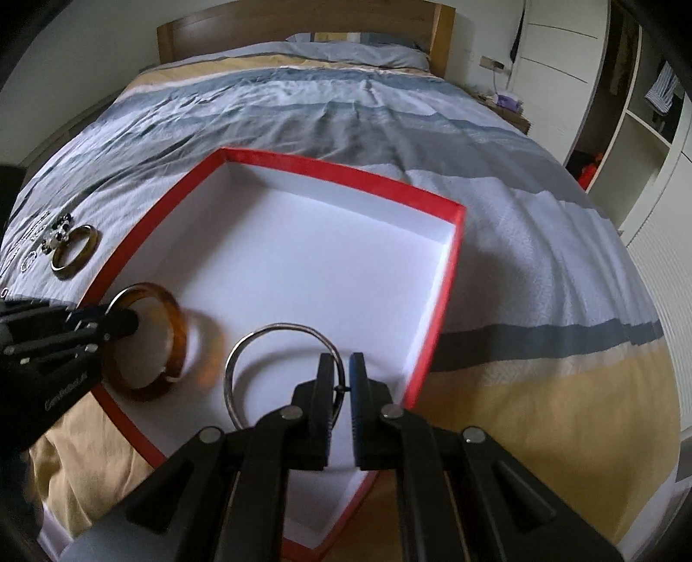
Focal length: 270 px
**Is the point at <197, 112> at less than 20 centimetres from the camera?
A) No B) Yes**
A

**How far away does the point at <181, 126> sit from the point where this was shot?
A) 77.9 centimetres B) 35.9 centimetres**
B

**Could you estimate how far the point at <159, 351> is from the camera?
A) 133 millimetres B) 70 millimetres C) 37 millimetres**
A

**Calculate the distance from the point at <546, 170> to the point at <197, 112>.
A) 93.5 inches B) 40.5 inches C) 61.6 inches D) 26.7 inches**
D

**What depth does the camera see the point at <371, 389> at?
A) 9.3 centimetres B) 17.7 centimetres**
A

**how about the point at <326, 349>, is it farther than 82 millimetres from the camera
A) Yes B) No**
A

